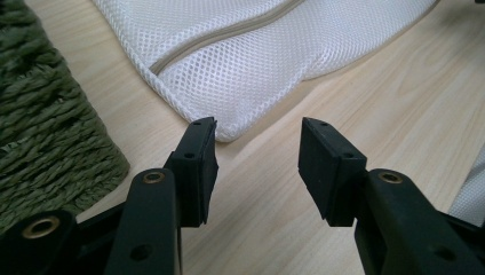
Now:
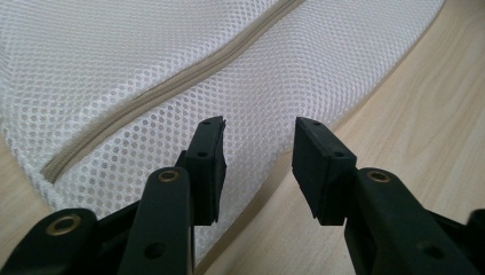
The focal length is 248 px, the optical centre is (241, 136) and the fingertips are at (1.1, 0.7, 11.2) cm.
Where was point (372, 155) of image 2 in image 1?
[372, 89]
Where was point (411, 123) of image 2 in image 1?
[403, 73]
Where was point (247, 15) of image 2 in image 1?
out of view
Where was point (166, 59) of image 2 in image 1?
[230, 12]
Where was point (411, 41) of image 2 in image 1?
[409, 21]
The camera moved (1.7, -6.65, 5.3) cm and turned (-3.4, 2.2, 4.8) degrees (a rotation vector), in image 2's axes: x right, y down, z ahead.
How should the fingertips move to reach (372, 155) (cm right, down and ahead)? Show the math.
Same point in image 1: (372, 89)
Lens distortion: small
Corrected for the turn = (372, 89) rotated by (3.4, -2.2, -4.8) degrees = (357, 64)
Shift in y = 64 - 155 = -91 px
Pixels from centre = 64 - 136 = -72 px
Depth = (focal length × move down - pixels from centre × move ahead) / shift = (248 × (-6.65) - (-72) × 5.3) / (-91) = (-1649.2 - (-381.6)) / (-91) = -1267.6 / (-91) = 13.9 cm
Right of the camera = (x - centre x) × depth / focal length = (372 - 241) × 13.9 / 248 = 7.3 cm
Down from the camera = (y - centre y) × depth / focal length = (155 - 136) × 13.9 / 248 = 1.1 cm
Offset = (right, down, depth) - fingertips = (7.3, 1.1, 13.9) - (1.1, 0.7, 11.2) = (6.2, 0.4, 2.7) cm
Between the fingers? no
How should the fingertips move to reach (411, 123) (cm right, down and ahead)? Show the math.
Same point in image 1: (403, 73)
Lens distortion: small
Corrected for the turn = (403, 73) rotated by (3.4, -2.2, -4.8) degrees = (386, 46)
Shift in y = 46 - 123 = -77 px
Pixels from centre = 46 - 136 = -90 px
Depth = (focal length × move down - pixels from centre × move ahead) / shift = (248 × (-6.65) - (-90) × 5.3) / (-77) = (-1649.2 - (-477)) / (-77) = -1172.2 / (-77) = 15.2 cm
Right of the camera = (x - centre x) × depth / focal length = (411 - 241) × 15.2 / 248 = 10.4 cm
Down from the camera = (y - centre y) × depth / focal length = (123 - 136) × 15.2 / 248 = -0.8 cm
Offset = (right, down, depth) - fingertips = (10.4, -0.8, 15.2) - (1.1, 0.7, 11.2) = (9.3, -1.5, 4.0) cm
Between the fingers? no
